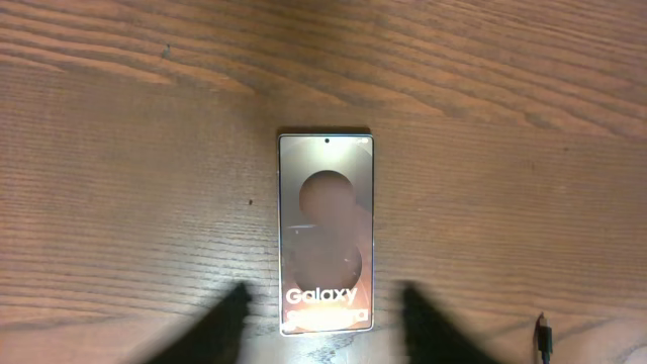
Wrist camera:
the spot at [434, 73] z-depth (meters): 0.278
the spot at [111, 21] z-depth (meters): 0.236
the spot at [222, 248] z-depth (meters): 0.260
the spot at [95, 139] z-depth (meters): 0.240
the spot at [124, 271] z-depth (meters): 0.249
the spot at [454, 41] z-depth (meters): 0.279
